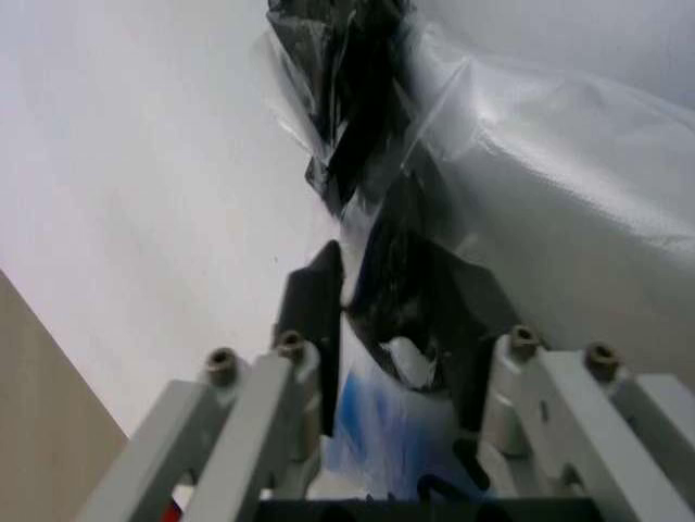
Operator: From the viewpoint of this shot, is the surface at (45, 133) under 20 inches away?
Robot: Yes
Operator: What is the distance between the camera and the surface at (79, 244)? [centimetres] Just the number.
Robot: 41.2
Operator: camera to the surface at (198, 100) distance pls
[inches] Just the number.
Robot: 8.7
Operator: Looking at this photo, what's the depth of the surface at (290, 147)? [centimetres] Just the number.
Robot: 19.9
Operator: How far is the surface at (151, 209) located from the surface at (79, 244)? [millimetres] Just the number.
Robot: 184
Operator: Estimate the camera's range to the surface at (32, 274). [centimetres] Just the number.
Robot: 56.2
